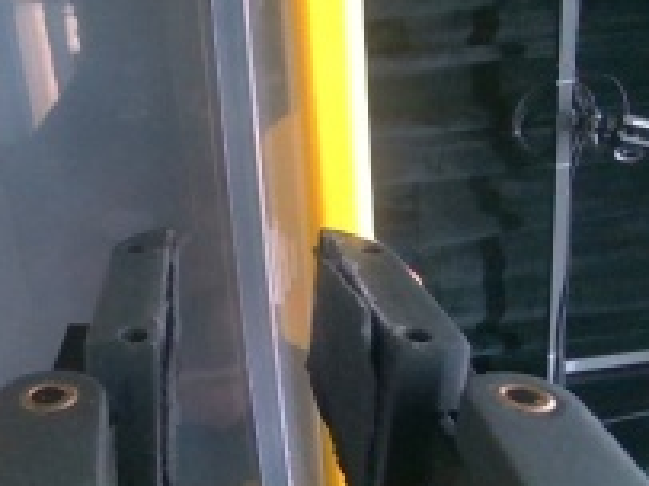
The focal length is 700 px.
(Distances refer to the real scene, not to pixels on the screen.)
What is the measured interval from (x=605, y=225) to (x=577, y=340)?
37.8 centimetres

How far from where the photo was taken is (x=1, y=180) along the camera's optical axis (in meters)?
0.11

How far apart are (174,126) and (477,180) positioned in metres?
2.18

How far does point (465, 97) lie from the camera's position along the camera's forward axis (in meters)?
2.17

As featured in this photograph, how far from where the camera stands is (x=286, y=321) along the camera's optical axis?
109 millimetres

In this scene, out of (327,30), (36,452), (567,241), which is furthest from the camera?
(567,241)

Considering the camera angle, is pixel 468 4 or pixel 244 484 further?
pixel 468 4

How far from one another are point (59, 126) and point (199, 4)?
31 millimetres

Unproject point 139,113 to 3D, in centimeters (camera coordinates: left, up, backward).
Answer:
(3.0, 2.1, -10.9)

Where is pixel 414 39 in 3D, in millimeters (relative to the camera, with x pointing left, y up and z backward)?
(-244, 586, -2121)

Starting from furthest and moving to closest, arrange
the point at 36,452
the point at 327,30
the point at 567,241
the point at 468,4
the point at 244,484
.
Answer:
the point at 567,241 > the point at 468,4 > the point at 244,484 > the point at 327,30 > the point at 36,452

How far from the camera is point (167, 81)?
0.377 ft

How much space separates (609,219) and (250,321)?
2388 millimetres

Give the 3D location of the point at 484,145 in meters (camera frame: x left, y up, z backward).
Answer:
(-0.457, 0.287, -2.204)

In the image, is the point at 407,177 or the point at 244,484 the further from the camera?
the point at 407,177

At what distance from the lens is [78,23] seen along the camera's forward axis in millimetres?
108

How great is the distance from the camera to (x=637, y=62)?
7.135 ft

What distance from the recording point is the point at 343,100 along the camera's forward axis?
0.353 feet

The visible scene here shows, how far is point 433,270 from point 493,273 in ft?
0.63

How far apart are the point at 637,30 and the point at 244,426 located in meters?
2.30

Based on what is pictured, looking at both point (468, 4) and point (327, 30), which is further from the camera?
point (468, 4)

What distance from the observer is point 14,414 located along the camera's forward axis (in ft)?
0.21

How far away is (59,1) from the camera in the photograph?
107 millimetres
